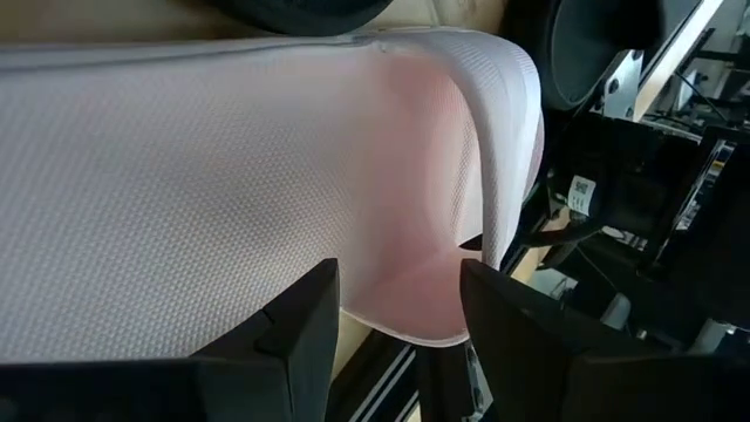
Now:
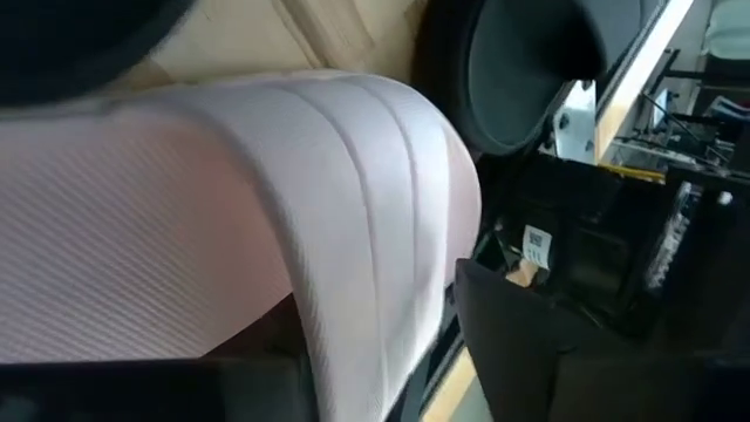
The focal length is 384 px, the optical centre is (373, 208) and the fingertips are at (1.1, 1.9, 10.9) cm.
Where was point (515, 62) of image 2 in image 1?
[584, 28]
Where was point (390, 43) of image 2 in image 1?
[487, 7]
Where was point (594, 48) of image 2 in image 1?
[656, 19]
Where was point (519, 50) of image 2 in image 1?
[588, 18]
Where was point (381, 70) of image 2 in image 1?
[482, 29]
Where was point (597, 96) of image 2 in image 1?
[642, 66]
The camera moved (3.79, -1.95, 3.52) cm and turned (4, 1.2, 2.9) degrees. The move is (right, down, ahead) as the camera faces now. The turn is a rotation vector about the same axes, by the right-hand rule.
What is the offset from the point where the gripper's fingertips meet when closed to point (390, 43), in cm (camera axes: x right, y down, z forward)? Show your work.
In image 1: (487, 7)
Lens distortion: small
Without the rotation = (487, 7) rotated by (-4, -1.2, -2.9) degrees = (465, 36)
Disparity in x = 465 - 390 = 75 px
Pixels from centre = 465 - 373 = 92 px
Depth = (focal length * move right - pixels from centre * move ahead) / disparity = (384 * 3.79 - 92 * 3.52) / 75 = (1455.36 - 323.84) / 75 = 1131.52 / 75 = 15.1 cm
Right of the camera = (x - centre x) * depth / focal length = (390 - 373) * 15.1 / 384 = 0.7 cm
Down from the camera = (y - centre y) * depth / focal length = (43 - 208) * 15.1 / 384 = -6.5 cm
Offset = (right, down, depth) - fingertips = (0.7, -6.5, 15.1) - (1.1, 1.9, 10.9) = (-0.4, -8.4, 4.2) cm
Between the fingers? no
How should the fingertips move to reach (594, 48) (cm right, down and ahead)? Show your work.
In image 1: (656, 19)
Lens distortion: small
Without the rotation = (656, 19) rotated by (-4, -1.2, -2.9) degrees = (626, 41)
Disparity in x = 626 - 594 = 32 px
Pixels from centre = 626 - 373 = 253 px
Depth = (focal length * move right - pixels from centre * move ahead) / disparity = (384 * 3.79 - 253 * 3.52) / 32 = (1455.36 - 890.56) / 32 = 564.8 / 32 = 17.6 cm
Right of the camera ≈ 10.3 cm
Down from the camera ≈ -7.4 cm
Offset = (right, down, depth) - fingertips = (10.3, -7.4, 17.6) - (1.1, 1.9, 10.9) = (9.2, -9.3, 6.7) cm
Between the fingers? no
